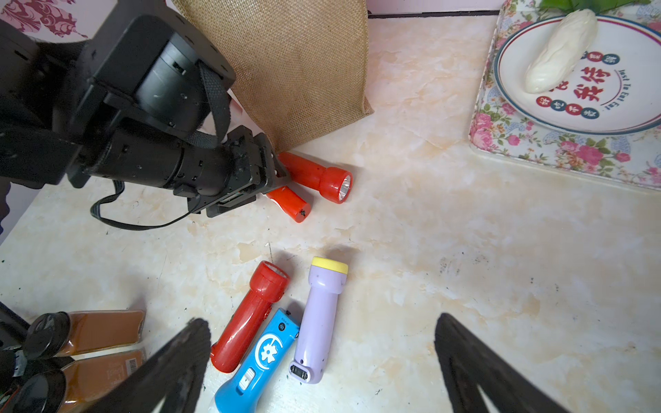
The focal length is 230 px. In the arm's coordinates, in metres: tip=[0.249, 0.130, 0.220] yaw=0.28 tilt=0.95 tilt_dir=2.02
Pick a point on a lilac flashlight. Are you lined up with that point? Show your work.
Lilac flashlight: at (327, 278)
Where the gripper would land, going straight down: (362, 326)
Offset right in the picture ≈ -0.034 m
Offset up in the picture ≈ 0.045 m
Picture right, in the arm's axes = (cos(yaw), sin(yaw)) = (cos(0.28), sin(0.28)) = (0.961, 0.276)
Picture up, in the arm's axes = (-sin(yaw), cos(yaw)) = (-0.276, 0.961)
Move = offset right · picture right + offset up · picture up = -0.034 · (0.961, 0.276) + 0.045 · (-0.276, 0.961) = (-0.045, 0.034) m
New position = tip + move = (0.249, 0.130) + (-0.045, 0.034) = (0.204, 0.164) m
Length of the move = √((-0.045)² + 0.034²) = 0.056 m
Lined up (within 0.02 m)? 0.056 ≥ 0.02, so no
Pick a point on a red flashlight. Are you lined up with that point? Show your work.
Red flashlight: at (269, 281)
Where the gripper would land, going straight down: (362, 326)
Offset right in the picture ≈ -0.105 m
Offset up in the picture ≈ 0.044 m
Picture right, in the arm's axes = (cos(yaw), sin(yaw)) = (cos(0.28), sin(0.28)) = (0.961, 0.276)
Picture up, in the arm's axes = (-sin(yaw), cos(yaw)) = (-0.276, 0.961)
Move = offset right · picture right + offset up · picture up = -0.105 · (0.961, 0.276) + 0.044 · (-0.276, 0.961) = (-0.113, 0.013) m
New position = tip + move = (0.249, 0.130) + (-0.113, 0.013) = (0.136, 0.143) m
Length of the move = √((-0.113)² + 0.013²) = 0.114 m
Lined up (within 0.02 m)? 0.114 ≥ 0.02, so no
